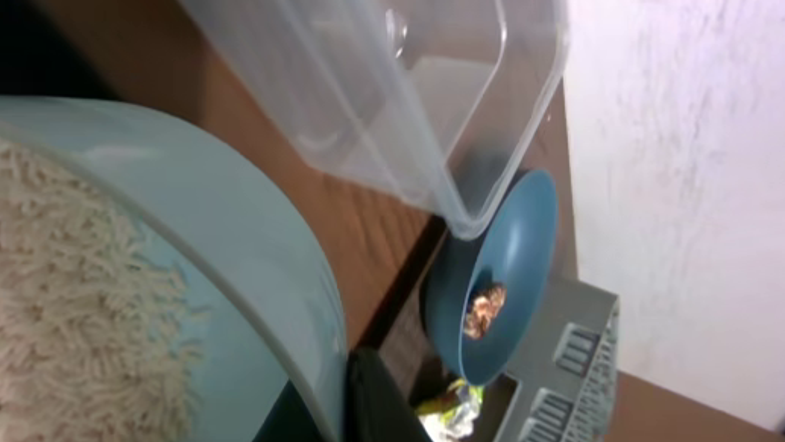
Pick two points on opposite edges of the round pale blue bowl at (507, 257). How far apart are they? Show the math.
Real size ≈ 18.3 cm
Opposite edges: (445, 364), (542, 171)
Size in the image = √((542 - 445)² + (364 - 171)²) = 216 px
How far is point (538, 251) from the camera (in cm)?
50.1
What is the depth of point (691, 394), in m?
1.026
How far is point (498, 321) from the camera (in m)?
0.502
